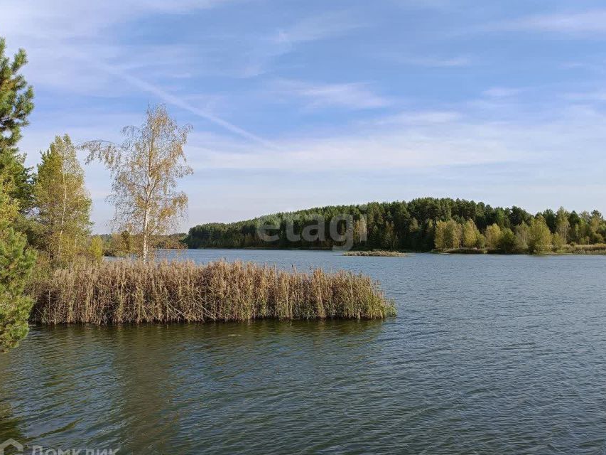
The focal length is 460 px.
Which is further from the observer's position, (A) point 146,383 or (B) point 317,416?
(A) point 146,383

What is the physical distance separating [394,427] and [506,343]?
382 inches

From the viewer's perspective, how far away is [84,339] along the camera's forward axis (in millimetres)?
18340

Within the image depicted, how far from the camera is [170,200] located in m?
26.5

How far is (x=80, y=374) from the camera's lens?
45.1 feet

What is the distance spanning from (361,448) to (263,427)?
7.30 feet

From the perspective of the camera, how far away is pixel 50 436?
372 inches

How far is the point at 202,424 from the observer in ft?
33.3

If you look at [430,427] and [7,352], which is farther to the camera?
[7,352]

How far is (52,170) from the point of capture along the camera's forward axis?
3240 cm

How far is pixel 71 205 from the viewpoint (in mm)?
32326

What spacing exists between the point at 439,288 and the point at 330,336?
66.5 feet

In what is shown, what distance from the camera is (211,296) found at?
2177 centimetres

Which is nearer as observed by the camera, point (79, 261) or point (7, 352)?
point (7, 352)

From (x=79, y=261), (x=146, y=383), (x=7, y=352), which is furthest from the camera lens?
(x=79, y=261)

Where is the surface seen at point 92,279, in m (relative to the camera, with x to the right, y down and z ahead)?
(-9.69, 2.37, 21.38)

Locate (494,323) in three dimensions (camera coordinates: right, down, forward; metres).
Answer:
(9.16, 4.58, 21.84)

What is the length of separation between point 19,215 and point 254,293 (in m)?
17.0

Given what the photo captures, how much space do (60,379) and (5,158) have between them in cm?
655

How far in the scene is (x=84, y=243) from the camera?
1327 inches

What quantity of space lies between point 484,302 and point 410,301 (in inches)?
182

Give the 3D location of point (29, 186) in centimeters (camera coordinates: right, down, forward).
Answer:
(-1893, -282, 3233)

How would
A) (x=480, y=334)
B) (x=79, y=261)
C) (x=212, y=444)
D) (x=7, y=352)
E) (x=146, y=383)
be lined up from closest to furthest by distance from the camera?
(x=212, y=444)
(x=146, y=383)
(x=7, y=352)
(x=480, y=334)
(x=79, y=261)
